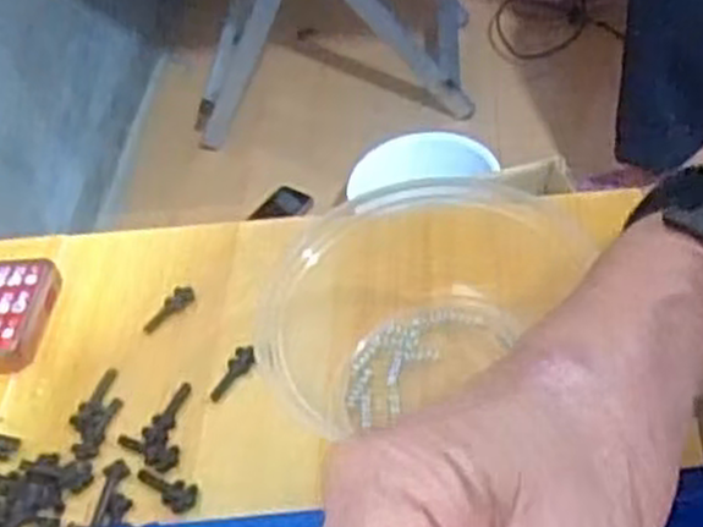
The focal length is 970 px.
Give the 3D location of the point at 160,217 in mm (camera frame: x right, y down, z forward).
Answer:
(-245, -64, 1327)

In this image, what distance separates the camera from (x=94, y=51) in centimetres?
132.7

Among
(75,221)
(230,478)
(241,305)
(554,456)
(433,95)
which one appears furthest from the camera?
(433,95)

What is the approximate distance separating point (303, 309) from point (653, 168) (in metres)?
0.697

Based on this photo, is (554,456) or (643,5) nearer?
(554,456)

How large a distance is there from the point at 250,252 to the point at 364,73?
0.979 m

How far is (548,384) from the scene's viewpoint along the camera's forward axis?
234mm

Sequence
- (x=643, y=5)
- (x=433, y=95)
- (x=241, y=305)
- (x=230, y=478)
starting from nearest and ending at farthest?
1. (x=230, y=478)
2. (x=241, y=305)
3. (x=643, y=5)
4. (x=433, y=95)

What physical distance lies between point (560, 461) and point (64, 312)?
326 millimetres

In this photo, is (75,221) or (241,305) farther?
(75,221)

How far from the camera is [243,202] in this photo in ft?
4.391

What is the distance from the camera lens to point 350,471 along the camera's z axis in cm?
22.9

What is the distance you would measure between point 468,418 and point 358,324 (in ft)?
0.765

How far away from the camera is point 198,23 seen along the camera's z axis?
1.665 metres

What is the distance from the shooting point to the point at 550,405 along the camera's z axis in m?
0.231

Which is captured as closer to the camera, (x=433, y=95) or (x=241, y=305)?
(x=241, y=305)

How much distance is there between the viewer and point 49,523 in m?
0.421

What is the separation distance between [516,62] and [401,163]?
0.383 m

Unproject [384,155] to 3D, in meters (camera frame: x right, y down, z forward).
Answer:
(0.039, -0.124, 1.119)

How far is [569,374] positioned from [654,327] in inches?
1.26

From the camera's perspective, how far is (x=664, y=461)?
0.761ft

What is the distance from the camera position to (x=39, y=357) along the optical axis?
482 mm

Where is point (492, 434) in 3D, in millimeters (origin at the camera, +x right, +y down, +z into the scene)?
(33, 39, 227)
